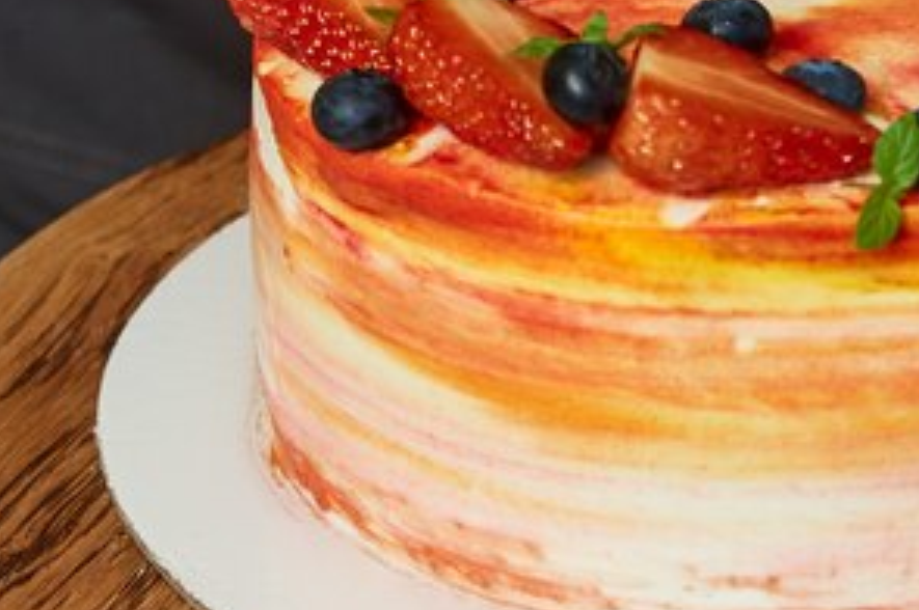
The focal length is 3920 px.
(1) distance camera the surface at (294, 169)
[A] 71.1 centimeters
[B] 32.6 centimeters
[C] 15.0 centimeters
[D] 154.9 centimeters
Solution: A
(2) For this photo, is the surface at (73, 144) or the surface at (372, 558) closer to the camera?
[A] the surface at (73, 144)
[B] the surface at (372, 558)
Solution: B
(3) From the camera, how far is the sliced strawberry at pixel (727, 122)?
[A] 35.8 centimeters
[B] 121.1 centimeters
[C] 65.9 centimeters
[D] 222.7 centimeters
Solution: C
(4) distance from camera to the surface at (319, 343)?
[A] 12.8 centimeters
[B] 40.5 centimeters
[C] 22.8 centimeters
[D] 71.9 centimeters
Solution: D
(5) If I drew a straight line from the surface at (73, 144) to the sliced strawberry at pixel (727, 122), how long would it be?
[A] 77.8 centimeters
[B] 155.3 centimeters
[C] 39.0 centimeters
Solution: C
